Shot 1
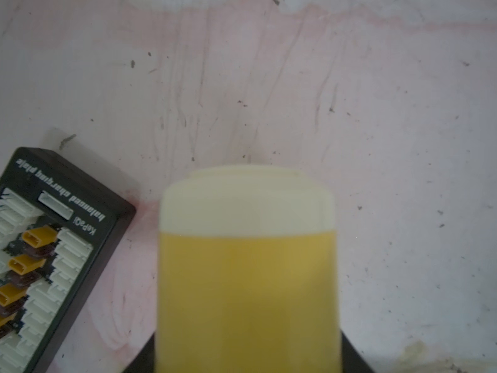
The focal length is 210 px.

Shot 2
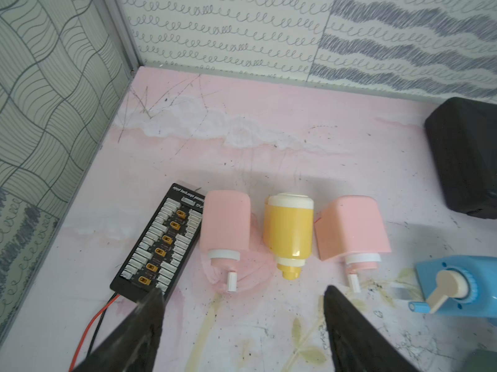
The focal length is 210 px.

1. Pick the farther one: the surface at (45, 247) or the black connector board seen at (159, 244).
The surface at (45, 247)
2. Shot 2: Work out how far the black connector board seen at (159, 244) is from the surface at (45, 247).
7.8 inches
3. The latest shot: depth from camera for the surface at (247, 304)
10.3 inches
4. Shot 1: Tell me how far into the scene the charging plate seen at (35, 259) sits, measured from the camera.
4.6 inches
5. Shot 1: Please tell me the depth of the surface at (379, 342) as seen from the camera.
5.2 inches
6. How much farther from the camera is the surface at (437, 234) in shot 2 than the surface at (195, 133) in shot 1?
7.6 inches
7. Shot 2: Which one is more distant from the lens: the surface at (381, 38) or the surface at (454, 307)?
The surface at (381, 38)
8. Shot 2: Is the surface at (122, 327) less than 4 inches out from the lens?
Yep
